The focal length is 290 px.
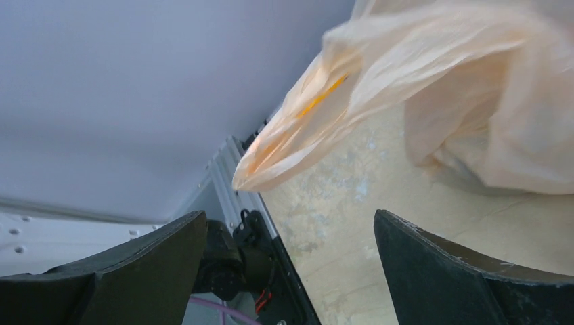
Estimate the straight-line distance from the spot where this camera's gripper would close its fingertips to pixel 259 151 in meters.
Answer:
0.06

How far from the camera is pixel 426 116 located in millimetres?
255

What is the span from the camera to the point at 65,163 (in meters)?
0.53

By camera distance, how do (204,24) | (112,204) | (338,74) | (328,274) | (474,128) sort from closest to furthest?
(338,74) < (474,128) < (328,274) < (204,24) < (112,204)

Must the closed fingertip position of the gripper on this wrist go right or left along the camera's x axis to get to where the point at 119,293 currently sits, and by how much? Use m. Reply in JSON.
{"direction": "left", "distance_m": 0.042}

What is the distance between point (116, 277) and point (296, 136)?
5.13 inches

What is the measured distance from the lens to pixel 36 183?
52.7 centimetres

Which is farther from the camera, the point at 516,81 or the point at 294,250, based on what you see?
the point at 294,250

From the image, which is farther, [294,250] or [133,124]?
[133,124]

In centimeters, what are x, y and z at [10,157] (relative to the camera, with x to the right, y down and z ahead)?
(-46.7, -1.5, 48.1)

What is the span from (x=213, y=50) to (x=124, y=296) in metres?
0.49

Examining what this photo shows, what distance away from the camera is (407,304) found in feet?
0.34

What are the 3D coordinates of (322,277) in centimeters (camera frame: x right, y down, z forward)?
(4.0, 14.8, 39.0)

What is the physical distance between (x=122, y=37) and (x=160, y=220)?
0.43 metres

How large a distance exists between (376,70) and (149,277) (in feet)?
0.50

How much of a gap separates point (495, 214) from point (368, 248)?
13.9 cm

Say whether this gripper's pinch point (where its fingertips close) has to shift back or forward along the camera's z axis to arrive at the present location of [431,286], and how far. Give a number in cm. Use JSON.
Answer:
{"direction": "back", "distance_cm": 6.1}

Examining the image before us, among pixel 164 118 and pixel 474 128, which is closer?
pixel 474 128

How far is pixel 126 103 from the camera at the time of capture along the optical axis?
1.651 ft

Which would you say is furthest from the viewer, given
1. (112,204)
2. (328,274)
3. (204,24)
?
(112,204)

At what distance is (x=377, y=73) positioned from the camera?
169 millimetres

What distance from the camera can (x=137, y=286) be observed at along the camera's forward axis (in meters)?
0.08

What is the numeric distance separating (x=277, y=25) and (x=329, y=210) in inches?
13.17

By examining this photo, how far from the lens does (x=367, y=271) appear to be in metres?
0.35

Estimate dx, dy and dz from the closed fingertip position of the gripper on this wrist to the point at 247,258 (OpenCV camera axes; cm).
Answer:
(-5.9, 9.8, 25.0)

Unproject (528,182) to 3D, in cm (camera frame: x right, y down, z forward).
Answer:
(18.1, 1.2, 22.3)

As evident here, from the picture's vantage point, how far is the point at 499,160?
212mm
